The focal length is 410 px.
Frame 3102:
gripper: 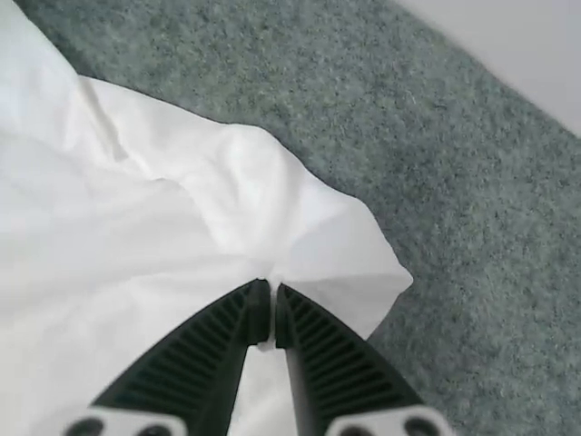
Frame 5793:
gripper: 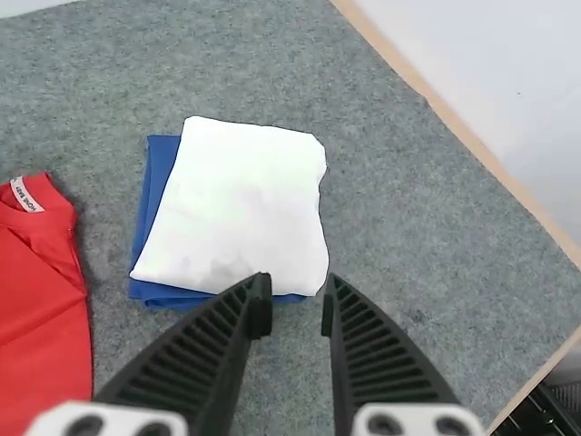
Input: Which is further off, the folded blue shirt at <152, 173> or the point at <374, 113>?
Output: the point at <374, 113>
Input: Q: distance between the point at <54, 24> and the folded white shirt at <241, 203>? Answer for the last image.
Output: 25.3 centimeters
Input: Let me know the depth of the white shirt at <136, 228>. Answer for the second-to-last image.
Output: 16.2 centimeters
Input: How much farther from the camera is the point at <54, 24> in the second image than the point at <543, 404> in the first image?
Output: 15.0 centimeters
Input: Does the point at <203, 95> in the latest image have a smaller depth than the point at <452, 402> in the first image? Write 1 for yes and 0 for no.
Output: 0
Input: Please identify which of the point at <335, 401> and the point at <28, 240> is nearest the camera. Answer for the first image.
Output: the point at <335, 401>
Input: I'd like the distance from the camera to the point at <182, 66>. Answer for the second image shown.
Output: 38.4 centimeters
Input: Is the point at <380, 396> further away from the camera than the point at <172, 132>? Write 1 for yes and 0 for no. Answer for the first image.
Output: 0
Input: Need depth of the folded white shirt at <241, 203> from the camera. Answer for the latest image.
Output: 30.8 centimeters
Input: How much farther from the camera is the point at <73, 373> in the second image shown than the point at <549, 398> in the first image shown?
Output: 4.6 centimeters
